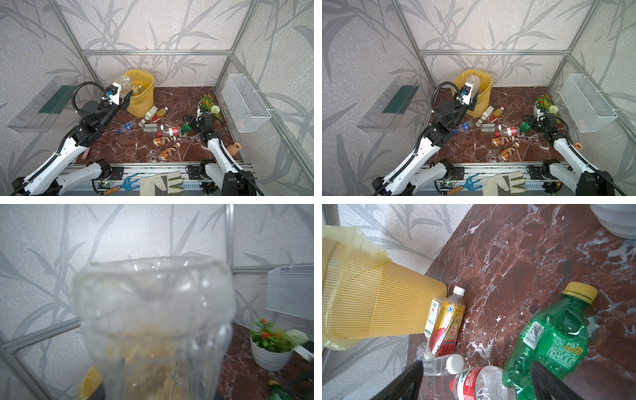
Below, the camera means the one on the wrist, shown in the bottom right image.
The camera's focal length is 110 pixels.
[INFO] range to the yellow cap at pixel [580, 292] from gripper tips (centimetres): 14.3
